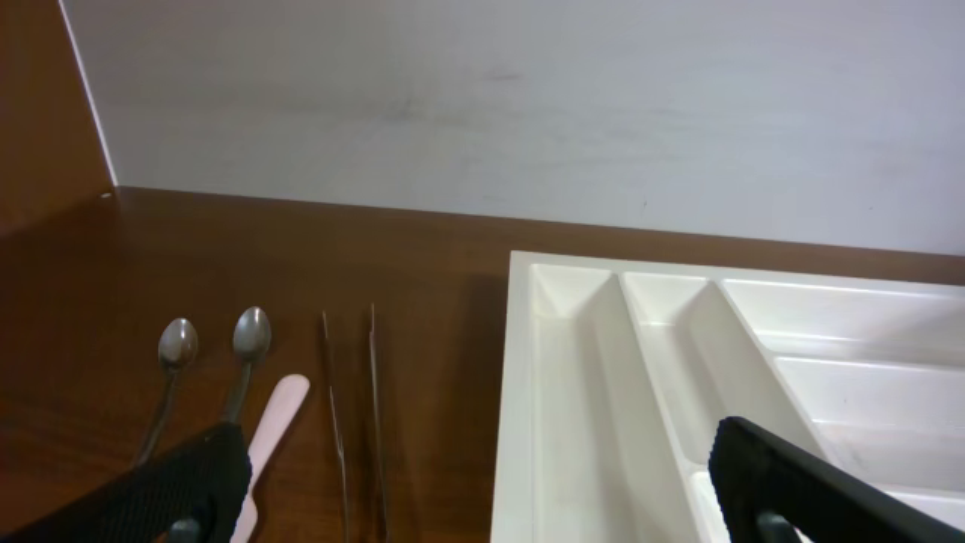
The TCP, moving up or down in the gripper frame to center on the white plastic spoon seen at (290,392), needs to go 148 mm down.
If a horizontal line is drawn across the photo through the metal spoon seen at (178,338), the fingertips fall below it.
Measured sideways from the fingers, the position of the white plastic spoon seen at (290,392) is 133 mm to the left.
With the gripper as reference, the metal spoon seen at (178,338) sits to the left.
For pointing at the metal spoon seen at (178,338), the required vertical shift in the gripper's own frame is down.
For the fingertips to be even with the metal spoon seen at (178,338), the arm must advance 232 mm.
